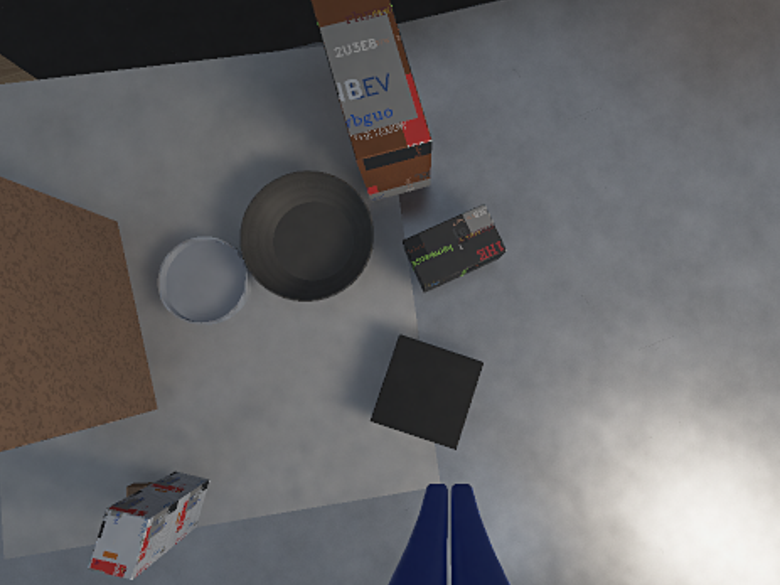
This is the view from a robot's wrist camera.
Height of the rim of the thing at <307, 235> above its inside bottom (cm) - 2.6 cm
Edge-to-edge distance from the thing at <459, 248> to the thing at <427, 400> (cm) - 4.2 cm
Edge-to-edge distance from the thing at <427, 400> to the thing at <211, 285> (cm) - 14.0 cm
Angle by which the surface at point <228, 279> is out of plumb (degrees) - 90 deg
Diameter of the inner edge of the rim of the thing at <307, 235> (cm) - 11.2 cm
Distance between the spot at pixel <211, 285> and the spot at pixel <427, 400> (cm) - 21.8 cm
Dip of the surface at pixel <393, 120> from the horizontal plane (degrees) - 0 deg
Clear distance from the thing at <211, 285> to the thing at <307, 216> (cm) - 0.9 cm
